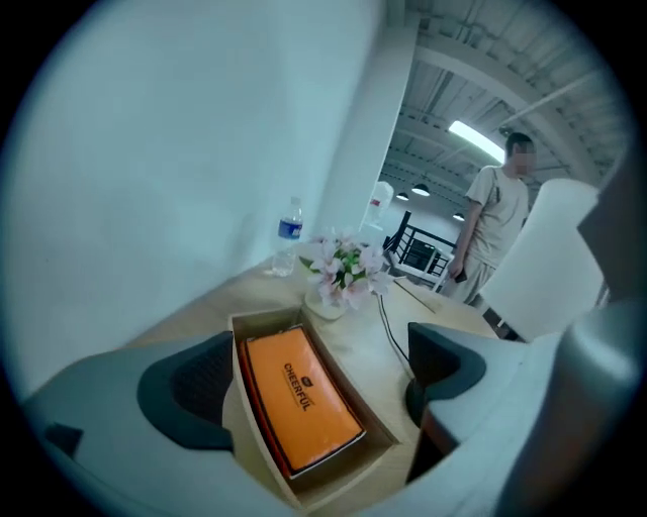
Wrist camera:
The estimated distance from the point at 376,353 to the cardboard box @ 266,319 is 0.23 m.
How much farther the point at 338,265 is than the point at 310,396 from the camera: 0.14 m.
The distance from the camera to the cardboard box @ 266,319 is 0.20 m.
